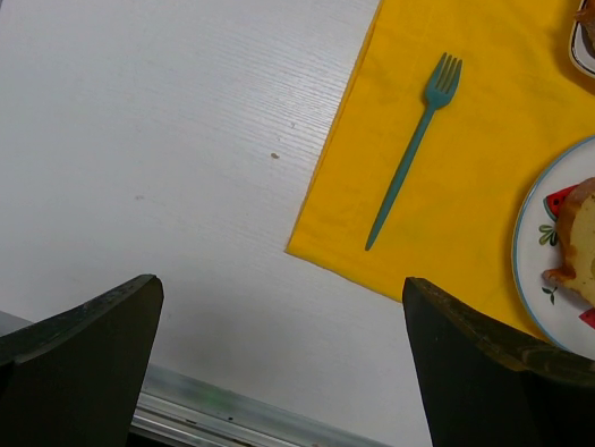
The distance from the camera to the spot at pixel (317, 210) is 0.379 m.
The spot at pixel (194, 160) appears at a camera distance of 0.374 m.
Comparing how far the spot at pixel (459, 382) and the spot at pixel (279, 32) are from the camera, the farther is the spot at pixel (279, 32).
